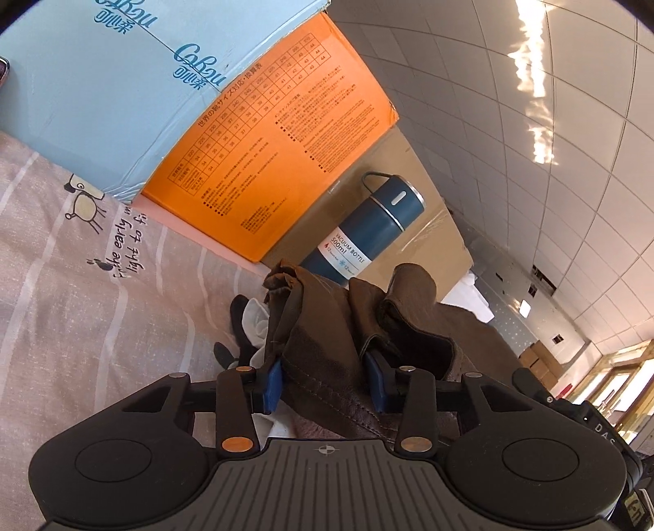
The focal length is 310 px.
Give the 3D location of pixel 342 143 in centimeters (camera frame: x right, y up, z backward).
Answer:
(1.8, 17.3, -35.5)

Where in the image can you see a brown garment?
(327, 326)

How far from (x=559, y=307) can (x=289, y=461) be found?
18.197 feet

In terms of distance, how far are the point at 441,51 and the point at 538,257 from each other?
3145mm

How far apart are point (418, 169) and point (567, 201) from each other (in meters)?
2.940

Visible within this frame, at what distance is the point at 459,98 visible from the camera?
101.04 inches

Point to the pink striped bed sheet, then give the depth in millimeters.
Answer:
(81,294), 103 millimeters

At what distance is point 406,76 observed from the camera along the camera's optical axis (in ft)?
9.878

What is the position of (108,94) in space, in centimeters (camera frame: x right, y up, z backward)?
(-16.3, 13.8, -14.9)

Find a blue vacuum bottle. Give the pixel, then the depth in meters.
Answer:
(363, 233), 0.376 meters

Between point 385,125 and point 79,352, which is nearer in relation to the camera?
point 79,352

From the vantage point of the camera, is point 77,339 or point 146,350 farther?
point 146,350

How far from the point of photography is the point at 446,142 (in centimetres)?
370.1

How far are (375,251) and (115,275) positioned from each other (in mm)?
305

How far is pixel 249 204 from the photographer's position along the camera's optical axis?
0.355 meters

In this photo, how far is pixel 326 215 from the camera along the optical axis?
1.366ft

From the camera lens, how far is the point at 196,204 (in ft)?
1.058

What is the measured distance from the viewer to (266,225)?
382 mm

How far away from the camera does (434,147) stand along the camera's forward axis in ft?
13.568

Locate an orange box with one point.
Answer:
(269, 151)

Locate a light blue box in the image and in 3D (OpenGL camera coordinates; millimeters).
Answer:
(101, 81), at (-163, 145, -137)

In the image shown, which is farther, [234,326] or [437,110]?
[437,110]
